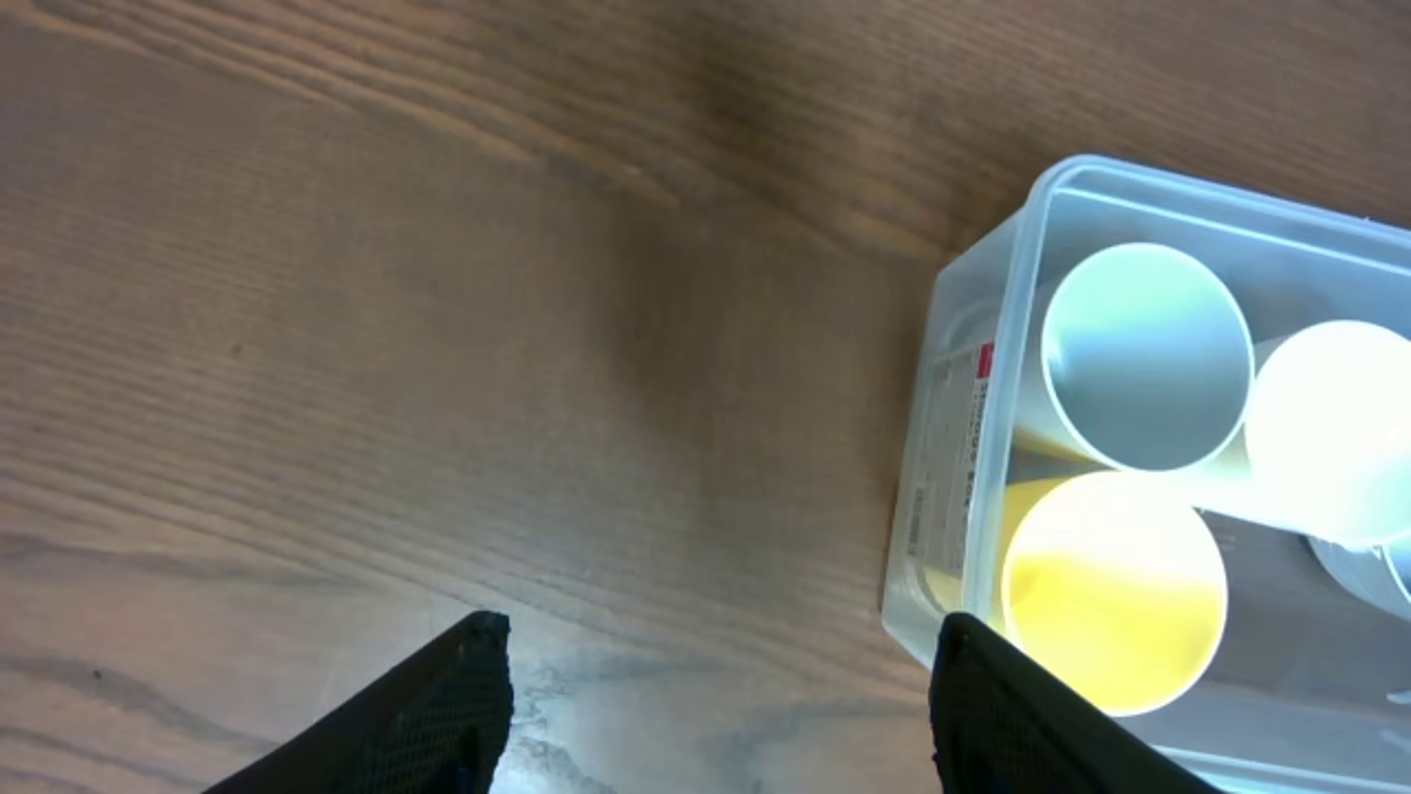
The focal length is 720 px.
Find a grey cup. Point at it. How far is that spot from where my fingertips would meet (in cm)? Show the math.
Where the fingertips would meet: pixel (702, 652), depth ≈ 9.5 cm
Grey cup: pixel (1147, 360), depth ≈ 25.3 cm
Ahead = object depth - fingertip depth = 25.3 - 9.5 = 15.8 cm
Right of the fingertips ≈ 15.7 cm
Down from the fingertips ≈ -4.7 cm
Distance = √(ahead² + right² + down²) = √(15.8² + 15.7² + (-4.7)²) = 22.8 cm
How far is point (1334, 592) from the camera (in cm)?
33.1
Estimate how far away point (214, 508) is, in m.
0.27
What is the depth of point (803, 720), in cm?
29.6
